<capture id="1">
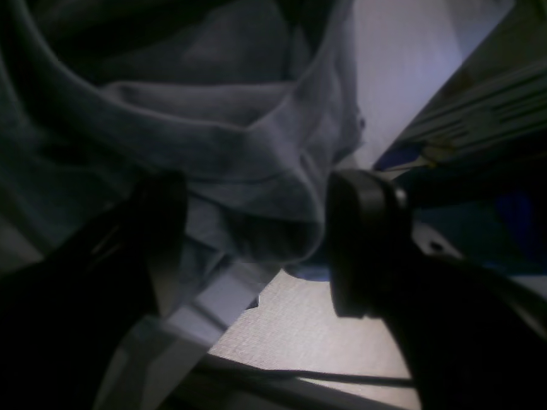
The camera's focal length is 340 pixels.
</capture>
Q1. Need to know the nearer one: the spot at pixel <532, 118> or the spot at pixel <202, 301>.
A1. The closer one is the spot at pixel <202, 301>.

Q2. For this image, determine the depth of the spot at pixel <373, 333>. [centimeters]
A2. Estimated at 141.7 cm.

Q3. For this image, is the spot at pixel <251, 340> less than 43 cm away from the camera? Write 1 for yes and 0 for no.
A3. 0

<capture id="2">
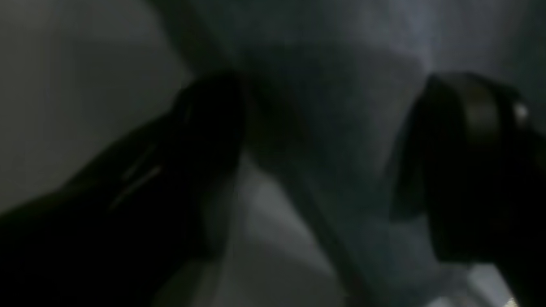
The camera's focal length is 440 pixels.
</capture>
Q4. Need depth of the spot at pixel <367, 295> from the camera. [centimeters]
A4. The spot at pixel <367, 295> sits about 14.1 cm away.

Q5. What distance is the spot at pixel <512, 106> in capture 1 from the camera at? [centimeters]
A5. About 86.1 cm.

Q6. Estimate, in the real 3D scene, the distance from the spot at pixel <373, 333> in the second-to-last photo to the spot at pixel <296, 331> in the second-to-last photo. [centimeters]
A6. approx 41.9 cm

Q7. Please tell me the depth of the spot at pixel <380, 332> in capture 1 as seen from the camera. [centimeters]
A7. Roughly 144.5 cm.

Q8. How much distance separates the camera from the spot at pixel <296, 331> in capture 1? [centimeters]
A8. I'd say 118.1 cm.

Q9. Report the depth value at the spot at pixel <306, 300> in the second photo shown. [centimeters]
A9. Close to 13.7 cm.

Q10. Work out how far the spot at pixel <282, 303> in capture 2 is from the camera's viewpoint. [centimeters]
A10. The spot at pixel <282, 303> in capture 2 sits about 13.5 cm away.

